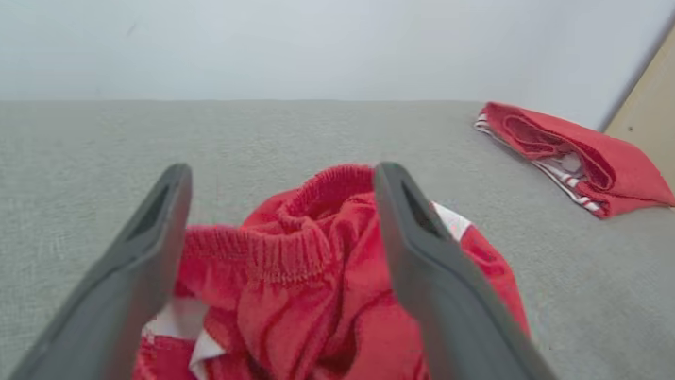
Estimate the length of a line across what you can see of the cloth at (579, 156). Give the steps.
Real span ≈ 17.0 cm
Opposite edges: (499, 103), (652, 205)
Apparent span = √((652 − 499)² + (205 − 103)²) = 184 px
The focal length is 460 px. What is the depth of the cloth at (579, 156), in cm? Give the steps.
Distance from the camera = focal length × real span ÷ apparent span = 460 × 17.0 ÷ 184 = 42.5 cm
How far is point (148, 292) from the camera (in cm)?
8.0
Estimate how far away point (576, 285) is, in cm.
29.5
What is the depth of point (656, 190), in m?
0.446
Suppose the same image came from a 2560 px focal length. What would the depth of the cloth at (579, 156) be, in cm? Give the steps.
Distance from the camera = focal length × real span ÷ apparent span = 2560 × 17.0 ÷ 184 = 236.5 cm
